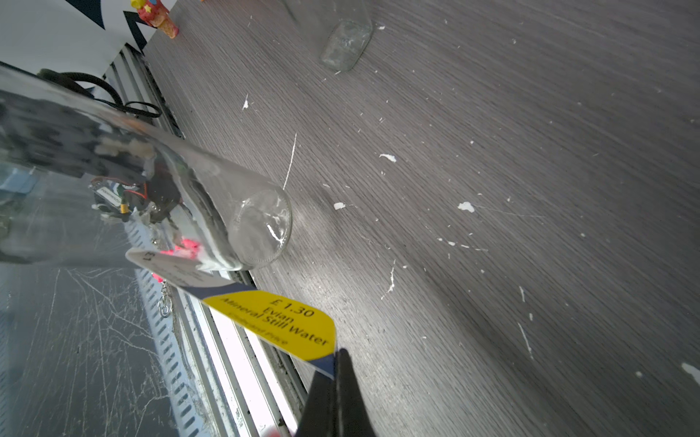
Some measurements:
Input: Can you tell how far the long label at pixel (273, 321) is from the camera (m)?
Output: 0.101 m
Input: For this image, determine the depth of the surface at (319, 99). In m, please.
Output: 0.261 m
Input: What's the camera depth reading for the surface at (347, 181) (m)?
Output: 0.228 m
